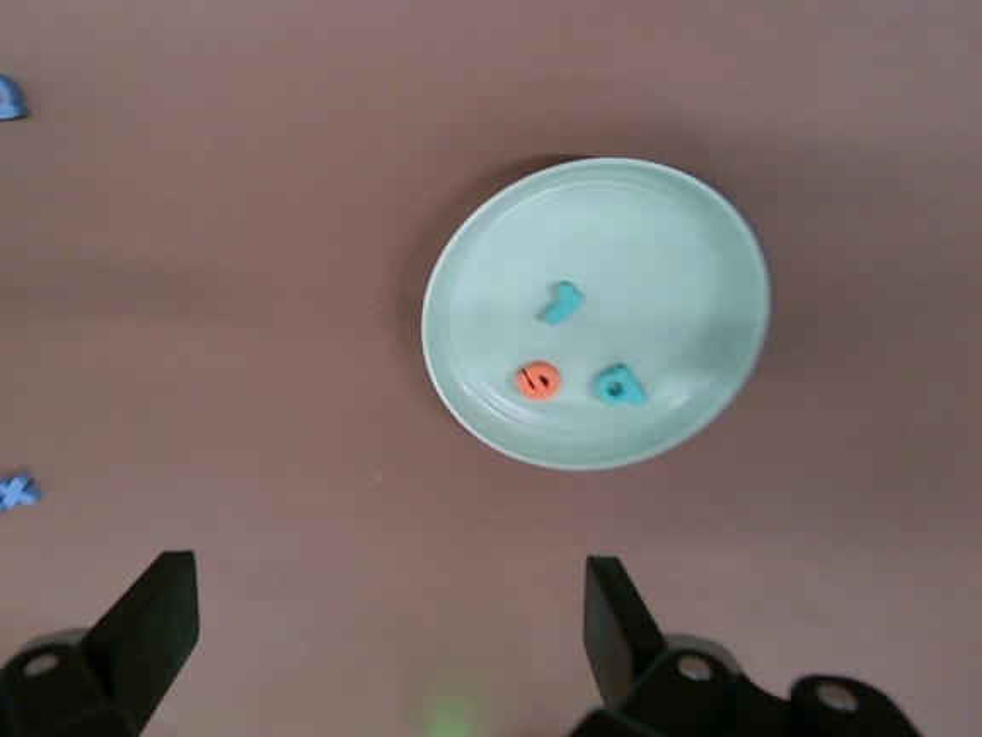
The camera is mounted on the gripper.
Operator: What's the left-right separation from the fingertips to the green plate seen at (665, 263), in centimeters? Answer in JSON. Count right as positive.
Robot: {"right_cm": 14.5}
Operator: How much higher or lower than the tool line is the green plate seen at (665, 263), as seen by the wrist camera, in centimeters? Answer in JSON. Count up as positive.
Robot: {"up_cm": 7.2}
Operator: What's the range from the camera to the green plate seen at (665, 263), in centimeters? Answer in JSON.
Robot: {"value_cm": 38.6}
